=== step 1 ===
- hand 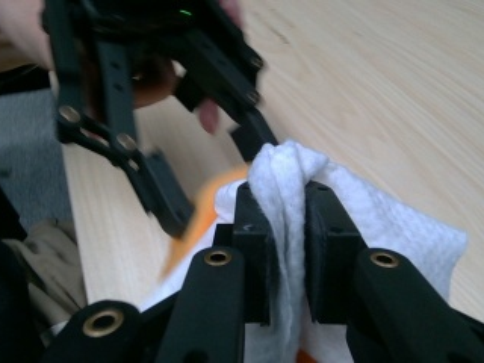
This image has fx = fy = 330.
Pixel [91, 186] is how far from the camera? around 0.273 meters
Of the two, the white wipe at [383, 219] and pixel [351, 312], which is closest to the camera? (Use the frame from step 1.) pixel [351, 312]
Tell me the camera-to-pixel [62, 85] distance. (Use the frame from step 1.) around 0.128 meters
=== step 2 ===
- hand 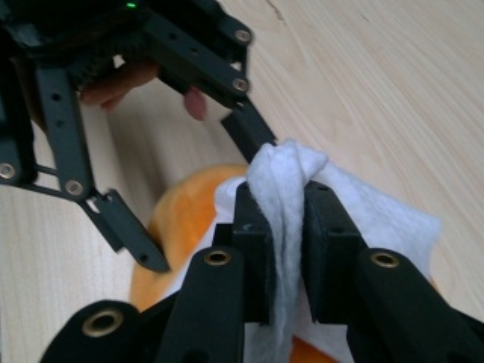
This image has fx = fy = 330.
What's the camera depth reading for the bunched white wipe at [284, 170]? around 0.086 meters
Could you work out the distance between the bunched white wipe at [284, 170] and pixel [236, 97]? around 0.062 meters
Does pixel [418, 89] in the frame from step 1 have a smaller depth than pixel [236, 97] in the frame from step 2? nope
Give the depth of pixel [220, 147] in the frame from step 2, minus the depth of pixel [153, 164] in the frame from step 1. 0.110 meters
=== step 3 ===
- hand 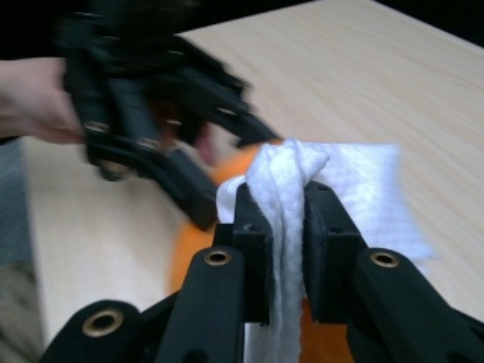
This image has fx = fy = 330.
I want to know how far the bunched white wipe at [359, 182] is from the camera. around 0.108 meters
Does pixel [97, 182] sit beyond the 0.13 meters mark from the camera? yep
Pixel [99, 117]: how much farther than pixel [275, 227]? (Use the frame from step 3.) around 0.068 meters
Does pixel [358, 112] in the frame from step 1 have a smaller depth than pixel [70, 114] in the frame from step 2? nope
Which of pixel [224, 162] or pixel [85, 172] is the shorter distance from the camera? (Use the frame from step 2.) pixel [85, 172]
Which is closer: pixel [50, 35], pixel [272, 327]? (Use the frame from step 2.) pixel [272, 327]
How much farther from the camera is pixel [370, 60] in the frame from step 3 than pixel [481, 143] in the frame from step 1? 0.181 meters
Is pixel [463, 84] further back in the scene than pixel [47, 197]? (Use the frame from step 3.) yep
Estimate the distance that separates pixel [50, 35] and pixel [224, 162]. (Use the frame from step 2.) around 0.134 meters
